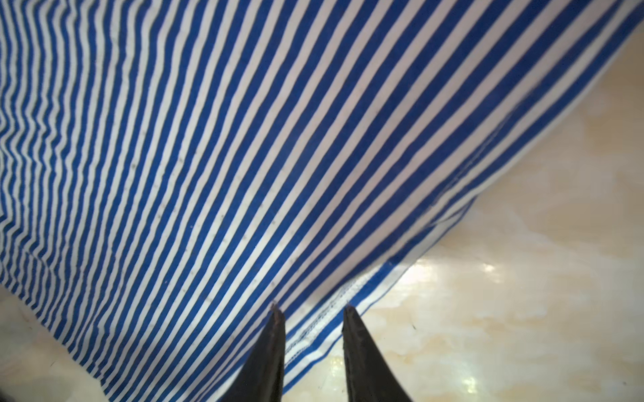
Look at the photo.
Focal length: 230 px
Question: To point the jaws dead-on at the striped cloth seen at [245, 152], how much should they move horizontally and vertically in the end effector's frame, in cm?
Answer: left by 3.8, then up by 5.3

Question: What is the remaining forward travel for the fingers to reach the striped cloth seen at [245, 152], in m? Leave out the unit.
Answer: 0.052

